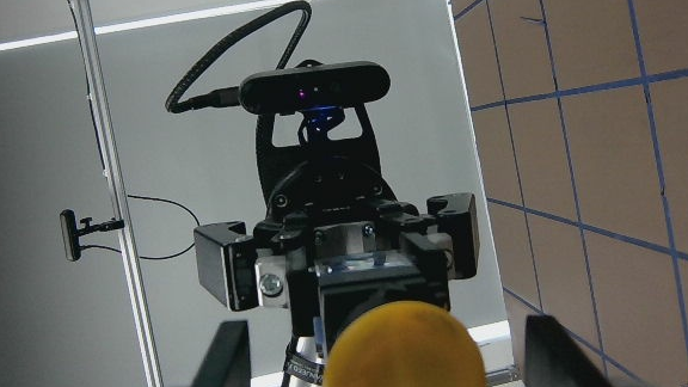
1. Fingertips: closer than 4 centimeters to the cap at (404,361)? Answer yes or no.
Yes.
